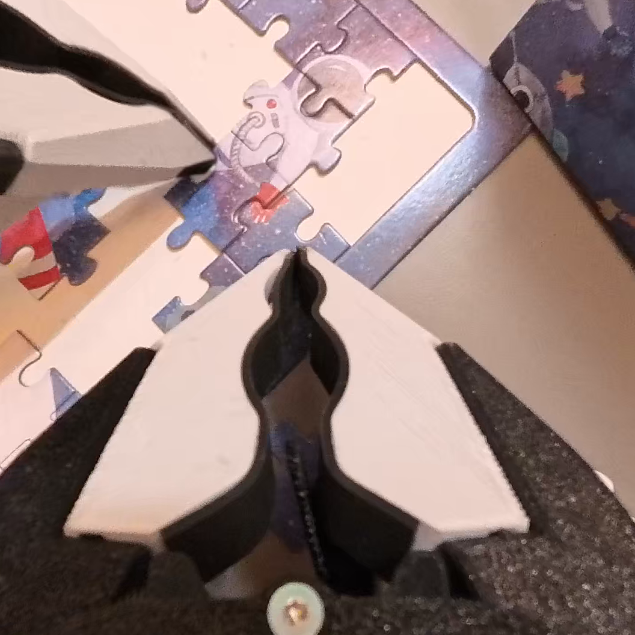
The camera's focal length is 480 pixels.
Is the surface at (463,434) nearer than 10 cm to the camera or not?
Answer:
yes
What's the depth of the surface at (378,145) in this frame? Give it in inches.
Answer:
6.3 in
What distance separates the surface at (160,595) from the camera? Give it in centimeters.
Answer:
5.7 cm
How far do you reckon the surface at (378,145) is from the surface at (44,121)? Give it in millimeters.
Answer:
101 mm
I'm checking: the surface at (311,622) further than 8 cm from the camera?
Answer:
no
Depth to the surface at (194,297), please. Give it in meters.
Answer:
0.154 m
